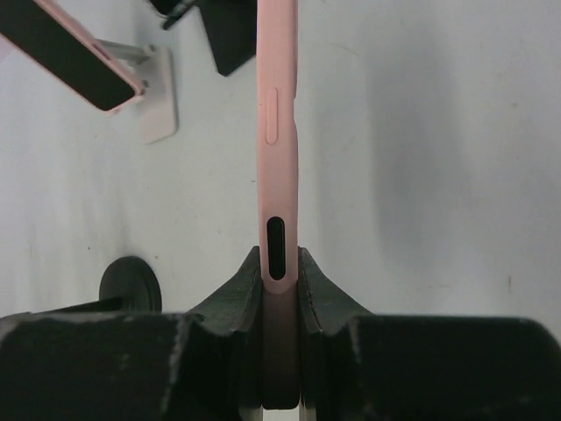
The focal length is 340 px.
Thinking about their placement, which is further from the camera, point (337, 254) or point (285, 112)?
point (337, 254)

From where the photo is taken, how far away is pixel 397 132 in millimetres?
271

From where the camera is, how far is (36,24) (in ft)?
0.99

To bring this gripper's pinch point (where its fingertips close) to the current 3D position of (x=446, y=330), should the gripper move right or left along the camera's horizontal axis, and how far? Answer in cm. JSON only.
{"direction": "right", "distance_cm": 1.7}

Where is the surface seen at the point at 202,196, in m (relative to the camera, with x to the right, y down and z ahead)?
(-0.091, -0.019, 0.381)

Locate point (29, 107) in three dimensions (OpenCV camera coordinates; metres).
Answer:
(-0.454, -0.188, 0.603)

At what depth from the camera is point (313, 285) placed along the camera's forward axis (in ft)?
0.32

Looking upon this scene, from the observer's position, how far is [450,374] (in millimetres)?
30

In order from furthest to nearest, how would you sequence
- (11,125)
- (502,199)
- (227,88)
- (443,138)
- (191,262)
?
(11,125)
(191,262)
(227,88)
(443,138)
(502,199)

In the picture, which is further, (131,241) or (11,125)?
(11,125)

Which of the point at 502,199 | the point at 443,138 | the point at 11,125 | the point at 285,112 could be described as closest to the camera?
the point at 285,112

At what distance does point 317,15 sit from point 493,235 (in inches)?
9.36

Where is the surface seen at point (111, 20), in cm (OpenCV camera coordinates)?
(-24.2, -27.0, 47.5)

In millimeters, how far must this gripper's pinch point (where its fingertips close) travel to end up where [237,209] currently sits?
212

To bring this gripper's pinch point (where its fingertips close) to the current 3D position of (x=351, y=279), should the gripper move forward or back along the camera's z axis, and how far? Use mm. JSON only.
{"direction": "forward", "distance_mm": 141}

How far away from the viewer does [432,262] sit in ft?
0.84

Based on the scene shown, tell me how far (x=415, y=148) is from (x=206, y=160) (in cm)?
21.9

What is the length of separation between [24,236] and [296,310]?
694 mm

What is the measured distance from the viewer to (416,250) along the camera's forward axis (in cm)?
26.3

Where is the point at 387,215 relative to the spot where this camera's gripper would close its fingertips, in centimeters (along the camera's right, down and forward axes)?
(8.4, -1.5, 12.5)

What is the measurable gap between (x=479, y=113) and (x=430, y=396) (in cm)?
26.1

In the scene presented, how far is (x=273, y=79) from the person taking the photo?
10.3 cm

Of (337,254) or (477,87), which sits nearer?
(477,87)

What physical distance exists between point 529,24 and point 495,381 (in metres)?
0.28

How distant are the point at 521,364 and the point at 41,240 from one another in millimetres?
700

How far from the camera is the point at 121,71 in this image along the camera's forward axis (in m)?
0.34

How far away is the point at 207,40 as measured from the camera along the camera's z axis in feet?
1.25
